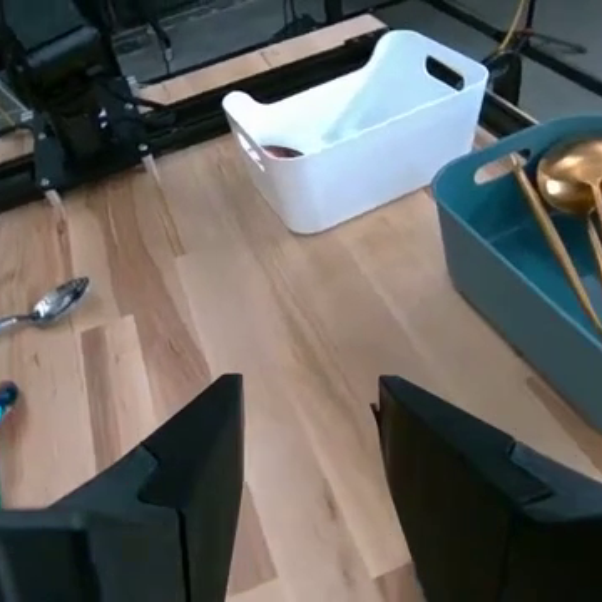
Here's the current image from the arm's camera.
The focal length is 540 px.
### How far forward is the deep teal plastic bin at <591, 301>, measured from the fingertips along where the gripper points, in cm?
23.7cm along the approach axis.

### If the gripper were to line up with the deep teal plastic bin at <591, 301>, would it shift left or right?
That's right.

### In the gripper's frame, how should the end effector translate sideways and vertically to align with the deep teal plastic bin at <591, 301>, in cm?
Move 20.3cm to the right and 7.1cm down.

